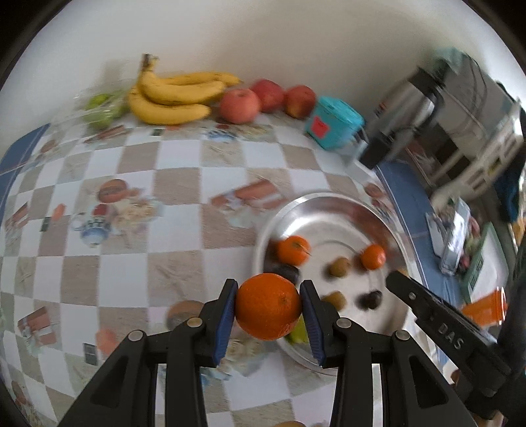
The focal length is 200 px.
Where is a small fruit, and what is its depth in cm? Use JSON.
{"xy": [293, 251], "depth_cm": 21.5}
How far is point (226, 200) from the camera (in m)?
0.254
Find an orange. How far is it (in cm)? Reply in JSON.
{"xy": [267, 300], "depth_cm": 9.8}
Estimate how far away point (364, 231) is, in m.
0.284
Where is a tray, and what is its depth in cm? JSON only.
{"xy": [338, 226], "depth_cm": 28.1}
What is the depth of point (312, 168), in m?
0.323
